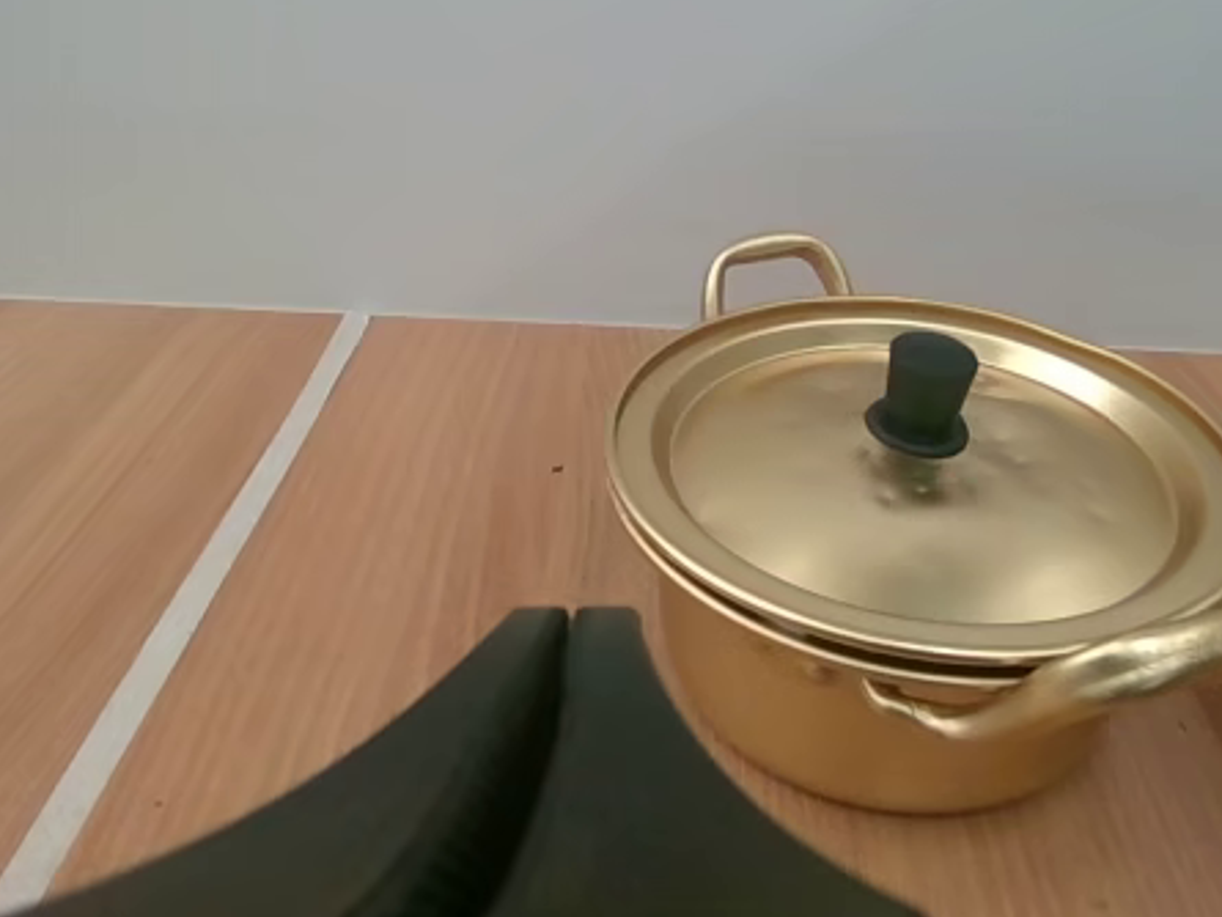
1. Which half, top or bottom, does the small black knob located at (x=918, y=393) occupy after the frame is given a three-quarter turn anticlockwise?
bottom
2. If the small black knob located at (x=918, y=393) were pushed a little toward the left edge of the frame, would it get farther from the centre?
no
